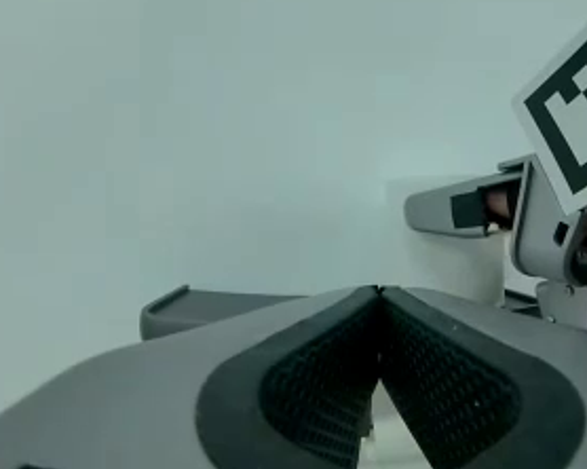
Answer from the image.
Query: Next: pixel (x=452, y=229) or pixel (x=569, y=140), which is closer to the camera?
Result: Pixel (x=569, y=140).
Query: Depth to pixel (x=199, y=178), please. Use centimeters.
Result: 29.8 cm.
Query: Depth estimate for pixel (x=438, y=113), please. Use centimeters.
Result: 28.2 cm.
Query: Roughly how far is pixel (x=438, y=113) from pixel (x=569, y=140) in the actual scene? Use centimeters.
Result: 21.4 cm.
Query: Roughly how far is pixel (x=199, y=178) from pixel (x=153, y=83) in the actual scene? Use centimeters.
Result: 11.2 cm.
